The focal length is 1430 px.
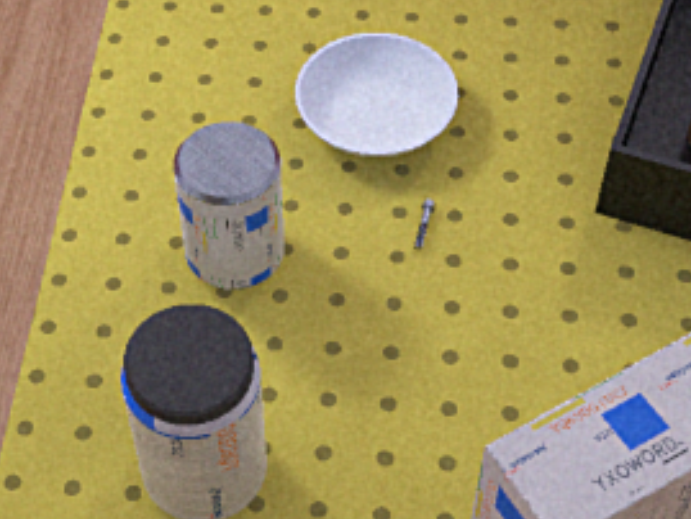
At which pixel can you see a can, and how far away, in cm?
(229, 204), 95.3 cm

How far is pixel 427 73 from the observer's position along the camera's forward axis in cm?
114.4

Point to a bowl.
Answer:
(376,93)

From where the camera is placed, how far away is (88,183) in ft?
3.598

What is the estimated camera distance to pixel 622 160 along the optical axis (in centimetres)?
102.9

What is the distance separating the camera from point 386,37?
114.9cm

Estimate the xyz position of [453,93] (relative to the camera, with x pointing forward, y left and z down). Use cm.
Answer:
(111.4, -8.3, -12.9)

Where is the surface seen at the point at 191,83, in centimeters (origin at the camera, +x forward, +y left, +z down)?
(115.8, 12.6, -14.4)

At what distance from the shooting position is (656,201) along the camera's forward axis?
1.051 m

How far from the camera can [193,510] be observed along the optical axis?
915 millimetres

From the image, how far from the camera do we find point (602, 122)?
113.7 cm

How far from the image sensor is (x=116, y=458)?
3.155 feet
